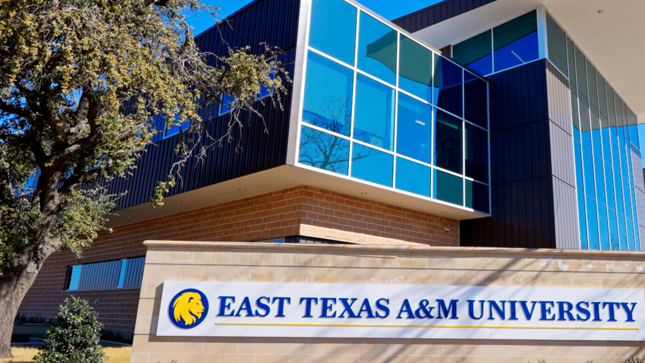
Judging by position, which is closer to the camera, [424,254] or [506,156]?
[424,254]

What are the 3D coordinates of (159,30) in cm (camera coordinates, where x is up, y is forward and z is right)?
(324, 1241, -335)

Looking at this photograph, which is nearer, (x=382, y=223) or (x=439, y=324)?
(x=439, y=324)

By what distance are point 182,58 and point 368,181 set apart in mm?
5182

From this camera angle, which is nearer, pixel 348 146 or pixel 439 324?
pixel 439 324

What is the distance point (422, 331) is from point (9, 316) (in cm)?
963

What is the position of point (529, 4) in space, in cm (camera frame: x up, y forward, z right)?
(597, 1743, 698)

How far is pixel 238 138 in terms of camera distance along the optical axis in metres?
14.5

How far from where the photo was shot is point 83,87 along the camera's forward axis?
11840 millimetres

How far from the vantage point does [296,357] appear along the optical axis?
8.93 metres

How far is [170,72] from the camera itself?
1296 centimetres

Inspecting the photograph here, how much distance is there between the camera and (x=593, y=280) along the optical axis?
8.70 m

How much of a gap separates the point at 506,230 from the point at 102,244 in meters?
16.3

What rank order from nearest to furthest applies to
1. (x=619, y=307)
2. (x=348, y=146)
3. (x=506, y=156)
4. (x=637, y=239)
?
(x=619, y=307), (x=348, y=146), (x=506, y=156), (x=637, y=239)

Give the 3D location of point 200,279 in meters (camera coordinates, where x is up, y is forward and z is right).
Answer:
(-1.54, 9.41, -1.85)

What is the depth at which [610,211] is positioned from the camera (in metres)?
18.9

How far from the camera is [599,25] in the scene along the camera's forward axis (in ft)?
59.7

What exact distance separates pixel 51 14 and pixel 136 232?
12499 millimetres

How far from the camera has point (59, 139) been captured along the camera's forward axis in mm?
13318

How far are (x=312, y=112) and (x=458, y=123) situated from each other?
220 inches

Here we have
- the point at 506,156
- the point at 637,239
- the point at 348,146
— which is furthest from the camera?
the point at 637,239

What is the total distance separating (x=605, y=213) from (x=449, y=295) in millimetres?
12542

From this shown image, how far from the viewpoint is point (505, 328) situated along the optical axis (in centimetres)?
859
